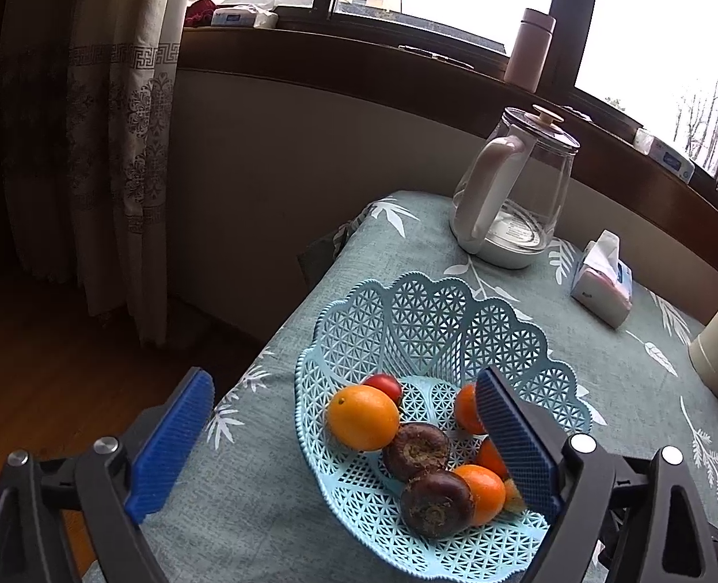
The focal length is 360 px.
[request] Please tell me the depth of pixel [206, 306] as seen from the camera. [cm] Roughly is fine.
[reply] 106
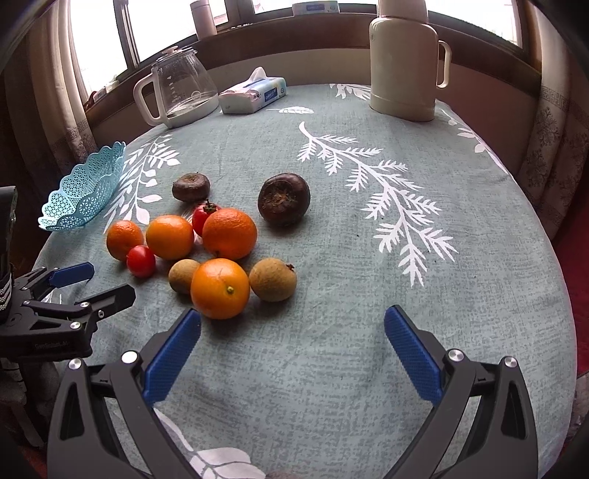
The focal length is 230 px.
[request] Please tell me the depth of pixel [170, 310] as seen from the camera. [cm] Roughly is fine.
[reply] 14
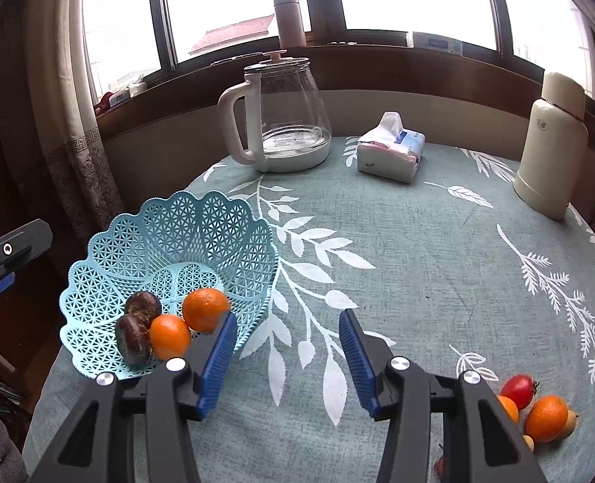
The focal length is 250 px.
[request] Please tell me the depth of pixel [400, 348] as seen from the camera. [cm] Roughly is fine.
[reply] 17
